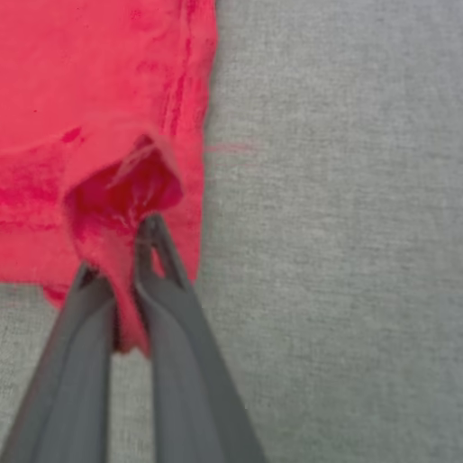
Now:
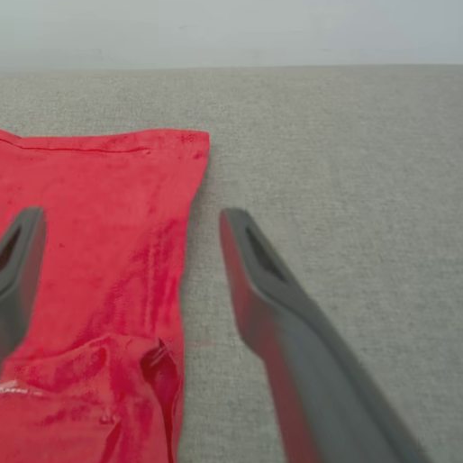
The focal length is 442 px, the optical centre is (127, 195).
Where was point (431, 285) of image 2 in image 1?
out of view
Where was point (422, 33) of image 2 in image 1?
out of view
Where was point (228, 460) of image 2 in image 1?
[255, 139]
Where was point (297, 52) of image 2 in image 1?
out of view
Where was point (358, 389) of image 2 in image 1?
on the gripper
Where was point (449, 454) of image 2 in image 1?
out of view
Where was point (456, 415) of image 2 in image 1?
out of view
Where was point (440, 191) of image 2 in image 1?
out of view
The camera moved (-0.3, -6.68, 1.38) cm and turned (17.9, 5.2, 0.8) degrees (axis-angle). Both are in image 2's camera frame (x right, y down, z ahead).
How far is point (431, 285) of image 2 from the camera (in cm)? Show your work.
Match in image 1: out of view, so can't triangulate
Estimated depth ≈ 20.9 cm
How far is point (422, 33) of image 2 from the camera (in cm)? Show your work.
Match in image 1: out of view, so can't triangulate
Estimated depth ≈ 50.6 cm
